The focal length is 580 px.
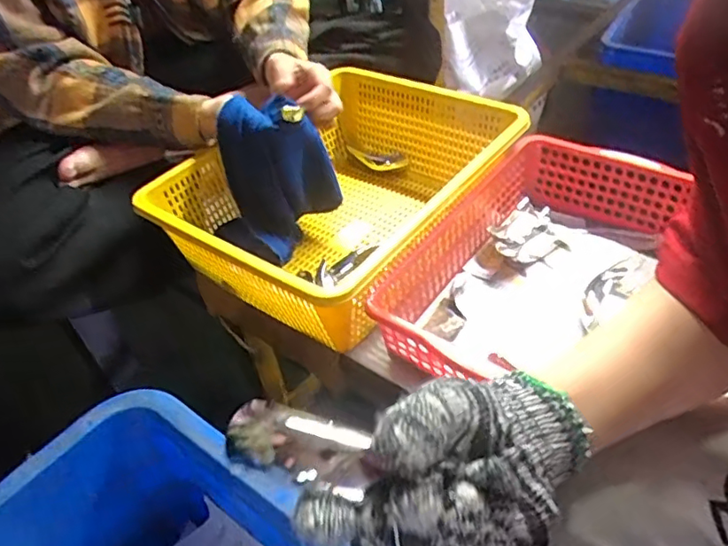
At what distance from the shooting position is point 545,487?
11.21 inches

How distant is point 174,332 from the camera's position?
1.158 metres

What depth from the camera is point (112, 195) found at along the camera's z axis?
2.310ft

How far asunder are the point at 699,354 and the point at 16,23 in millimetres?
739

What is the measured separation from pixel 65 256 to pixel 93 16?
0.991ft

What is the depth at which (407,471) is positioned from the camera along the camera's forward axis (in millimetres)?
235

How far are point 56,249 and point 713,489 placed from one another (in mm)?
626

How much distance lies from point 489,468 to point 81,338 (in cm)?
96.6

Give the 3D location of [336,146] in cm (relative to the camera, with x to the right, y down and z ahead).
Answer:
(-4.0, -18.9, 86.7)

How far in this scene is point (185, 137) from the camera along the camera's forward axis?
0.681 meters

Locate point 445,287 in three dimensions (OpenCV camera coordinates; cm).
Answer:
(9.4, 1.7, 66.3)

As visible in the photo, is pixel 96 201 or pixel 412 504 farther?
pixel 96 201

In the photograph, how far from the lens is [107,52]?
0.789 metres

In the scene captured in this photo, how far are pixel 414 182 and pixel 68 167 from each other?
435 millimetres

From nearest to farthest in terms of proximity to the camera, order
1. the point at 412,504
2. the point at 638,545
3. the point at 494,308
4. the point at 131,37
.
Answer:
the point at 412,504, the point at 638,545, the point at 494,308, the point at 131,37

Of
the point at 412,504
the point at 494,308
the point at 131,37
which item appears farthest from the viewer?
the point at 131,37

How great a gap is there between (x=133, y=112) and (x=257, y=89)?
0.637 ft

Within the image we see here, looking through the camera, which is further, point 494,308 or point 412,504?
point 494,308

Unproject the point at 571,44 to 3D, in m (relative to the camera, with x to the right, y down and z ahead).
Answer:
(0.491, -0.539, 1.372)

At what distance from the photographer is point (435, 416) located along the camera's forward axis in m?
0.254

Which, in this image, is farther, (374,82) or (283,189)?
(374,82)

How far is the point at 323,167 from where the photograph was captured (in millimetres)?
688

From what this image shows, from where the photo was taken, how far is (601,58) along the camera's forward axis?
1.373 metres
